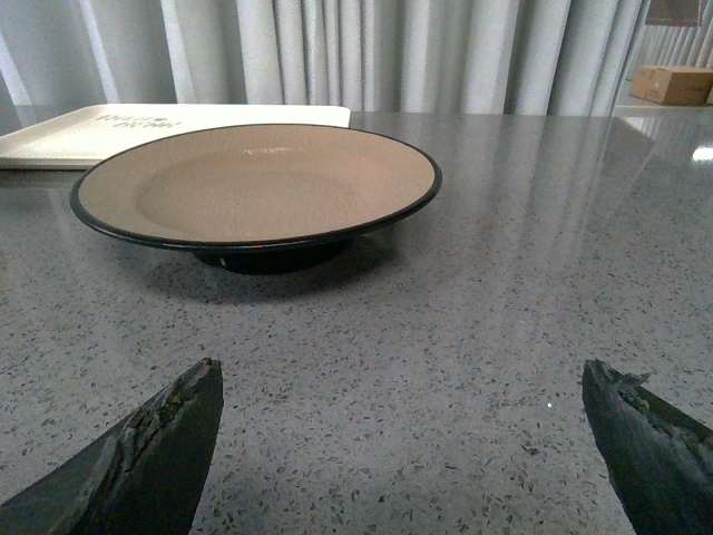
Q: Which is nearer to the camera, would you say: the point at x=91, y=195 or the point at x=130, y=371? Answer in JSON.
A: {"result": "point at x=130, y=371"}
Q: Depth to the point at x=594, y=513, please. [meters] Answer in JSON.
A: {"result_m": 0.138}
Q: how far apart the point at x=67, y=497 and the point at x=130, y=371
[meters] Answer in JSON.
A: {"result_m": 0.145}
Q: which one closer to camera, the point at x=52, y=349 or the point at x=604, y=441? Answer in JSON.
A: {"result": "point at x=604, y=441"}
